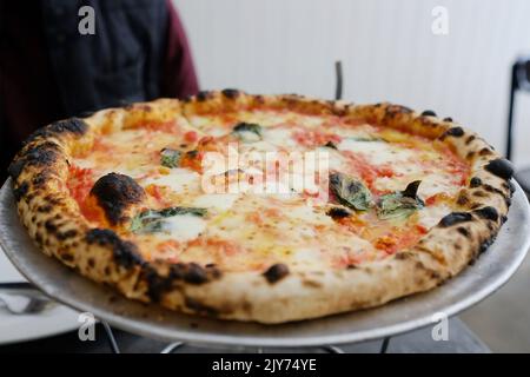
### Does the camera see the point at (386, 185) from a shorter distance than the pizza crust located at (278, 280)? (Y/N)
N

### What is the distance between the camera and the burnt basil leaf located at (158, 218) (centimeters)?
approximately 57.1 cm

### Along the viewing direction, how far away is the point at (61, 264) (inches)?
approximately 20.8 in

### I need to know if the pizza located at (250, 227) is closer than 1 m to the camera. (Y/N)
Y

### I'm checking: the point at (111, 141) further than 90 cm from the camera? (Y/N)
N

